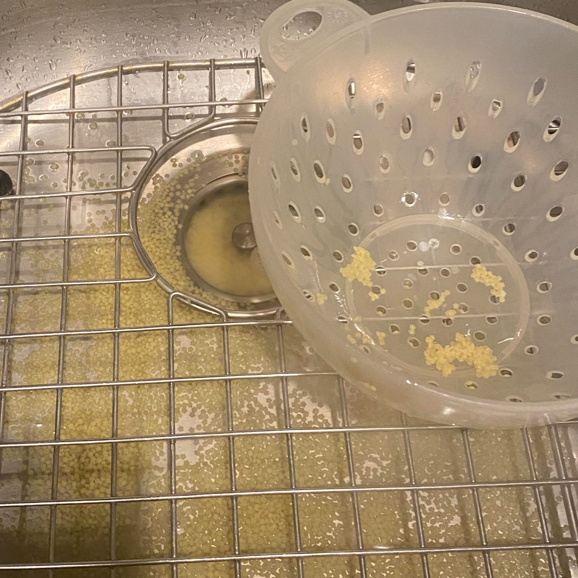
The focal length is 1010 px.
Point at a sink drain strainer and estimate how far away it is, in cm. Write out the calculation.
Position in the image: (203, 219)
Endpoints: (188, 130), (218, 309)
Span in the image = sqrt((218 - 188)^2 + (309 - 130)^2) = 181 px
True span ≈ 9.2 cm
Depth = focal length * true span / span in the image = 1010 * 9.2 / 181 = 51.3 cm
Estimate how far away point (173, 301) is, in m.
0.485
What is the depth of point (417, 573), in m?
0.429
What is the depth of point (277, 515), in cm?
44.1
